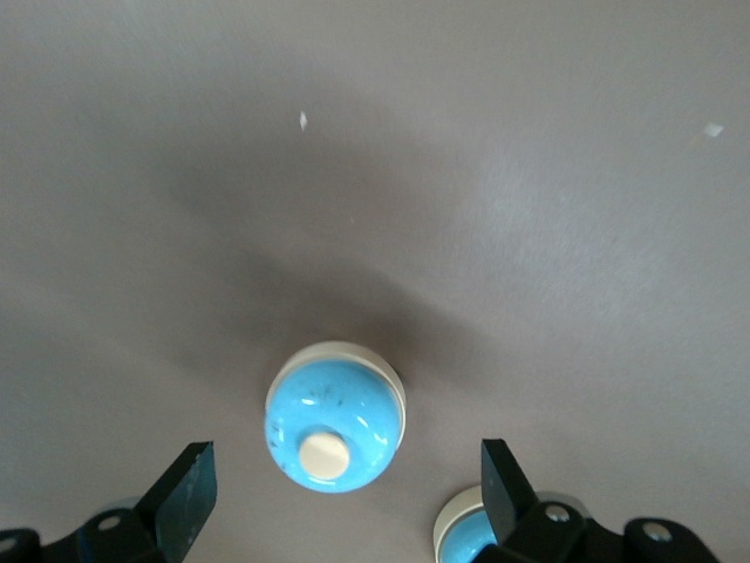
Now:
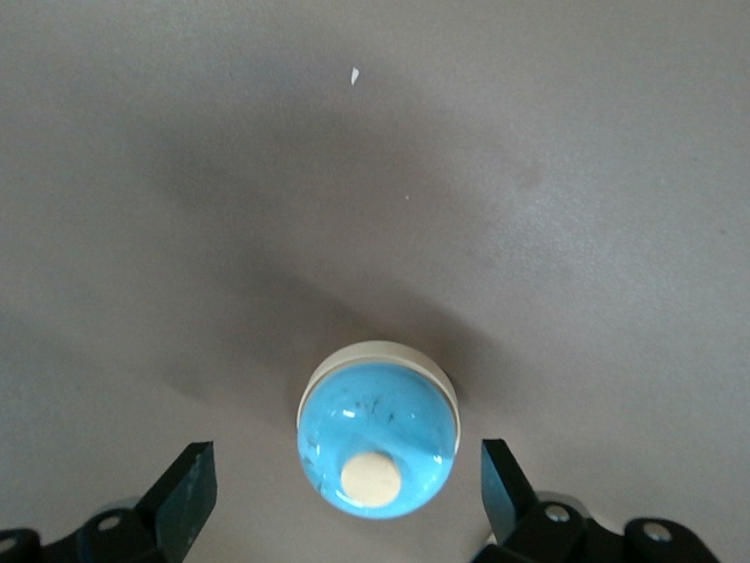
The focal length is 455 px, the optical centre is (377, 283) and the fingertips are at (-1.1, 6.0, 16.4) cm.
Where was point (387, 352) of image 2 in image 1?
[341, 350]
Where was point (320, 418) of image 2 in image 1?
[282, 407]
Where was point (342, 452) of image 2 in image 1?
[300, 433]
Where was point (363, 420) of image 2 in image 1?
[317, 406]
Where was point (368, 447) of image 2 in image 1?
[321, 429]
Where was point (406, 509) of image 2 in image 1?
[355, 482]
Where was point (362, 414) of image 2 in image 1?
[316, 401]
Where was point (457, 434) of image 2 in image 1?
[402, 419]
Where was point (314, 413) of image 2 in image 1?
[278, 403]
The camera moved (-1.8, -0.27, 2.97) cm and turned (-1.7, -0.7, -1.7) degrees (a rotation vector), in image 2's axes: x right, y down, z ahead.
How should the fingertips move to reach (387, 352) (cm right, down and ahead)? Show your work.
Same point in image 1: (341, 350)
Lens distortion: small
Corrected for the turn = (341, 350) rotated by (1.7, 0.7, 1.7) degrees = (345, 335)
Shift in x = 345 - 387 = -42 px
Pixels from centre = 345 - 377 = -32 px
Depth = (focal length · move right - pixels from centre · move ahead) / shift = (455 · (-1.8) - (-32) · 2.97) / (-42) = (-819 - (-95.04)) / (-42) = -723.96 / (-42) = 17.2 cm
Right of the camera = (x - centre x) · depth / focal length = (387 - 377) · 17.2 / 455 = 0.4 cm
Down from the camera = (y - centre y) · depth / focal length = (352 - 283) · 17.2 / 455 = 2.6 cm
Offset = (right, down, depth) - fingertips = (0.4, 2.6, 17.2) - (-1.1, 6.0, 16.4) = (1.5, -3.4, 0.8) cm
Between the fingers? no
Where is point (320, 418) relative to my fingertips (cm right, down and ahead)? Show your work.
Same point in image 1: (282, 407)
Lens distortion: small
Corrected for the turn = (282, 407) rotated by (1.7, 0.7, 1.7) degrees = (285, 390)
Shift in x = 285 - 320 = -35 px
Pixels from centre = 285 - 377 = -92 px
Depth = (focal length · move right - pixels from centre · move ahead) / shift = (455 · (-1.8) - (-92) · 2.97) / (-35) = (-819 - (-273.24)) / (-35) = -545.76 / (-35) = 15.6 cm
Right of the camera = (x - centre x) · depth / focal length = (320 - 377) · 15.6 / 455 = -2.0 cm
Down from the camera = (y - centre y) · depth / focal length = (418 - 283) · 15.6 / 455 = 4.6 cm
Offset = (right, down, depth) - fingertips = (-2.0, 4.6, 15.6) - (-1.1, 6.0, 16.4) = (-0.9, -1.4, -0.8) cm
Between the fingers? maybe
